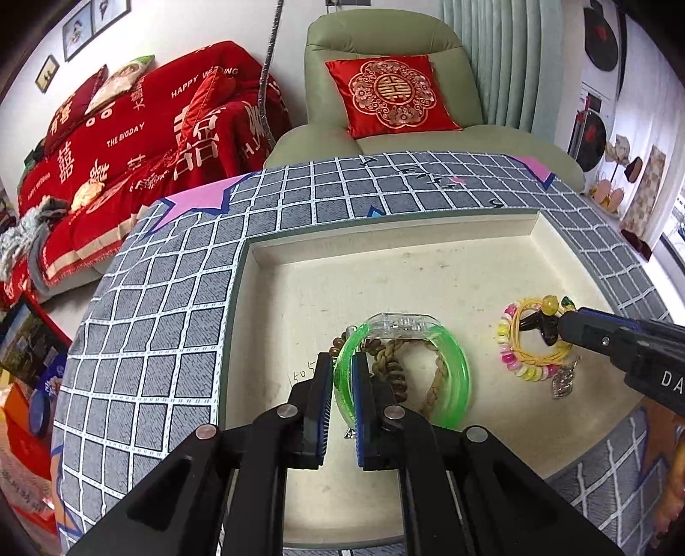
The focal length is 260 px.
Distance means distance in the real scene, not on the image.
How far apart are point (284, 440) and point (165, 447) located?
137 mm

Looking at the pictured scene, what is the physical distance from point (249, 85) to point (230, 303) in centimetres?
130.1

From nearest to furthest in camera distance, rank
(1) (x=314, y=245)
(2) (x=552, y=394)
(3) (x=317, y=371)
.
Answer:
(3) (x=317, y=371) < (2) (x=552, y=394) < (1) (x=314, y=245)

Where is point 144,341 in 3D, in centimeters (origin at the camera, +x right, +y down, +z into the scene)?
(-18.3, 4.4, 18.6)

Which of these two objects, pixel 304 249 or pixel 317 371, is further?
pixel 304 249

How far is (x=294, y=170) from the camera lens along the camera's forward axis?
1.200 ft

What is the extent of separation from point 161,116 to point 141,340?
1.416m

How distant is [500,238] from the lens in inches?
9.08

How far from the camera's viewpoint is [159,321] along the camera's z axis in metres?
0.199

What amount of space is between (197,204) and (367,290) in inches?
11.91

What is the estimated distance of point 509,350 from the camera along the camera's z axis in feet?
0.484

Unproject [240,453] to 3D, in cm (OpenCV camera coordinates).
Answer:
(-3.2, 4.8, 6.5)

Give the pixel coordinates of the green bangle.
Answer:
(454, 368)

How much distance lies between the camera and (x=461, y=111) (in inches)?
32.68

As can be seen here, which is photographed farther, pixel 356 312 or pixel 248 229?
pixel 248 229

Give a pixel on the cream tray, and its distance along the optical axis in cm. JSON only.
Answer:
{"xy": [385, 265], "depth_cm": 21.6}

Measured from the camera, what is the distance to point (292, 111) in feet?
3.861

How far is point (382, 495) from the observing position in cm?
11.0

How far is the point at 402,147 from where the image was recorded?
681mm
